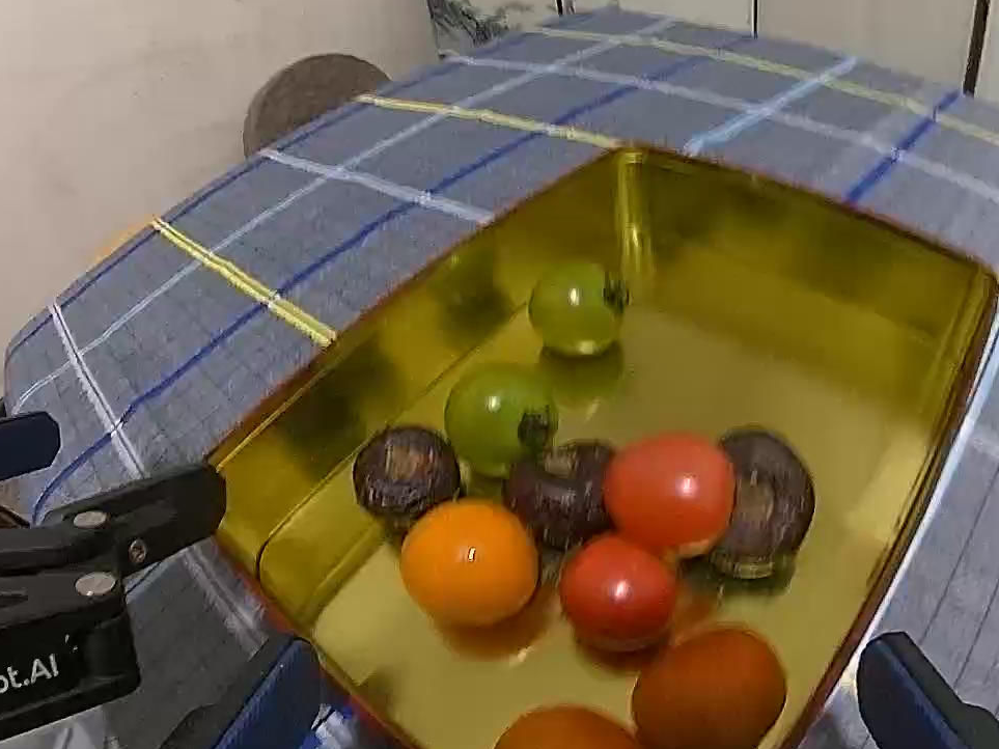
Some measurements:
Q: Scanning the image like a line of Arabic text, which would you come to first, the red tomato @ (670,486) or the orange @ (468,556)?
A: the red tomato
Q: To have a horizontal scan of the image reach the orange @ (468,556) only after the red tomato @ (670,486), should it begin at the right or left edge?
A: right
